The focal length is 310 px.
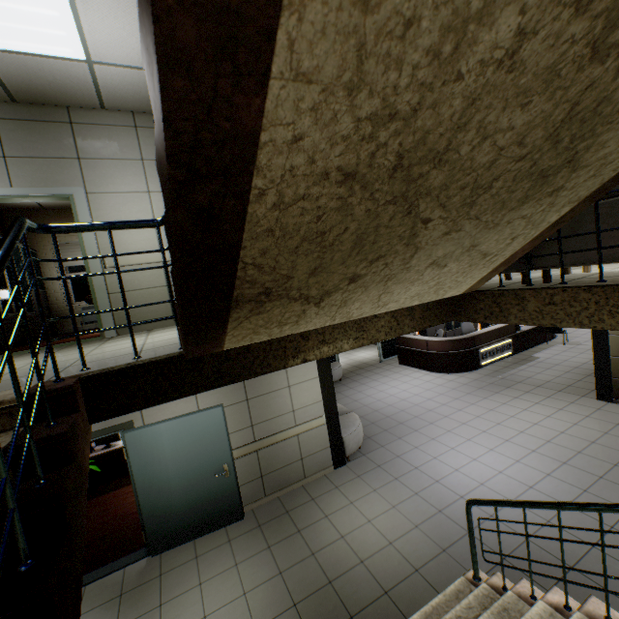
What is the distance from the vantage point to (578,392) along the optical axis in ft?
25.7

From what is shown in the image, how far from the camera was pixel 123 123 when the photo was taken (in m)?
4.65

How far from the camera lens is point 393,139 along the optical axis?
990 millimetres

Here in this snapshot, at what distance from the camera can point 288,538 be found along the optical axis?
478 cm

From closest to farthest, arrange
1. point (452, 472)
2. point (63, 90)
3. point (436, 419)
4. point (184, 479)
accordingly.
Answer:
point (63, 90) → point (184, 479) → point (452, 472) → point (436, 419)

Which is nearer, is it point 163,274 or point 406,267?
point 406,267

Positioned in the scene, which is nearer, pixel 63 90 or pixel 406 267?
pixel 406 267

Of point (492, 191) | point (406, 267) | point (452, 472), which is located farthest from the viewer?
point (452, 472)

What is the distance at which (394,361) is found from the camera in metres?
12.9

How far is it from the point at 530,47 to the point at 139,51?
4393mm

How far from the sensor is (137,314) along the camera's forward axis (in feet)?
15.6

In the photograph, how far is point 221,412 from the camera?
5.11 meters

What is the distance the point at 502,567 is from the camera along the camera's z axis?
322 centimetres

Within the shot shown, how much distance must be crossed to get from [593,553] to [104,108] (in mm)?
8829

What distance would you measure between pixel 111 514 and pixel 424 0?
8.21m

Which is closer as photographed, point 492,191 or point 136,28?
point 492,191

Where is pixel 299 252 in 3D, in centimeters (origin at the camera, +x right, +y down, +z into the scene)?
(-4, -25, 135)

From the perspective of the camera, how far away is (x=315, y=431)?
612 cm

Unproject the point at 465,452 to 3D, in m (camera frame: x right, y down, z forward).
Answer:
(3.12, 2.85, 6.18)

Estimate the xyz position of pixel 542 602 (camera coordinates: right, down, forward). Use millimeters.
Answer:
(2083, 2620, 2771)

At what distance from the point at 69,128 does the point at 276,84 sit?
17.5 ft

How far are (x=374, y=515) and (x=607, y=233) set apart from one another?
483 centimetres

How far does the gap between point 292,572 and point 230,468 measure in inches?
67.9
